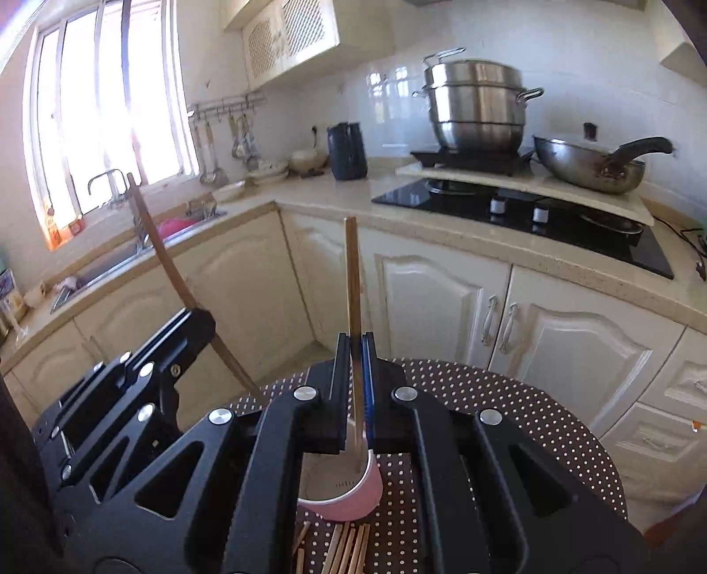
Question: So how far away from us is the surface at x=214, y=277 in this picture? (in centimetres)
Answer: 85.9

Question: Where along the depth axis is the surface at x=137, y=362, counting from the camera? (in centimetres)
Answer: 8.7

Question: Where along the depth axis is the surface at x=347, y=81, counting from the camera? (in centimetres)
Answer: 113.8

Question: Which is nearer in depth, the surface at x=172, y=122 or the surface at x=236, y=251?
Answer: surface at x=236, y=251

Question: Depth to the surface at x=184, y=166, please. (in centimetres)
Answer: 118.6

